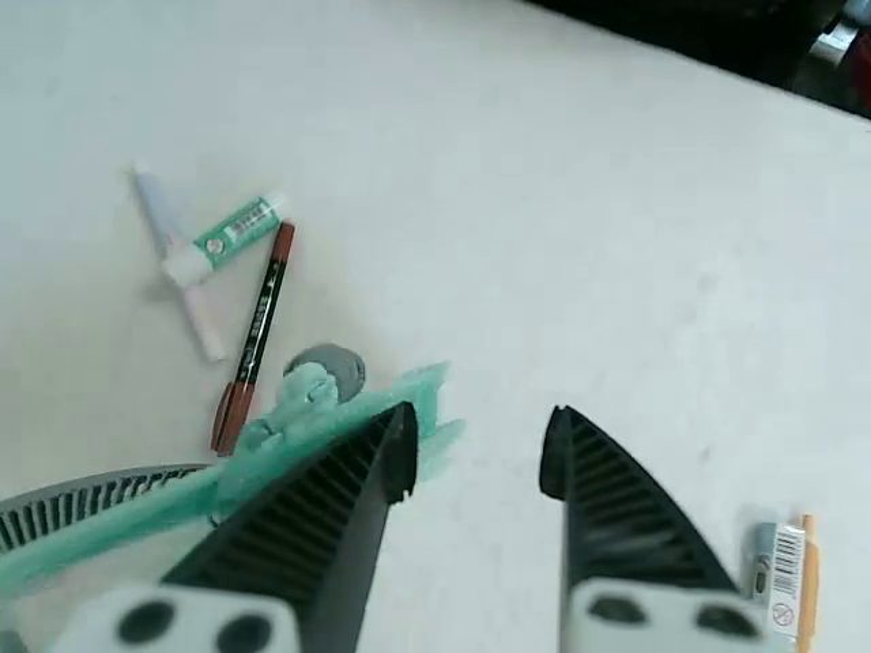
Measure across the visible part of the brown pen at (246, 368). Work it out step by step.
True size ≈ 13.5 cm
Endpoints: (218, 455), (294, 226)
Size in pixels = sqrt((294 - 218)^2 + (455 - 226)^2) = 241 px
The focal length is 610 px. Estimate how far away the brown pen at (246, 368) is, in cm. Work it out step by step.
Depth = focal length * true size / size in pixels = 610 * 13.5 / 241 = 34.2 cm
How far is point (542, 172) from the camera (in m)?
0.377
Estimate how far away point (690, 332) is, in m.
0.356
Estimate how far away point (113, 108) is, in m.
0.375
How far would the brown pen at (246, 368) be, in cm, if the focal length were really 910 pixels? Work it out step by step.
Depth = focal length * true size / size in pixels = 910 * 13.5 / 241 = 51.0 cm
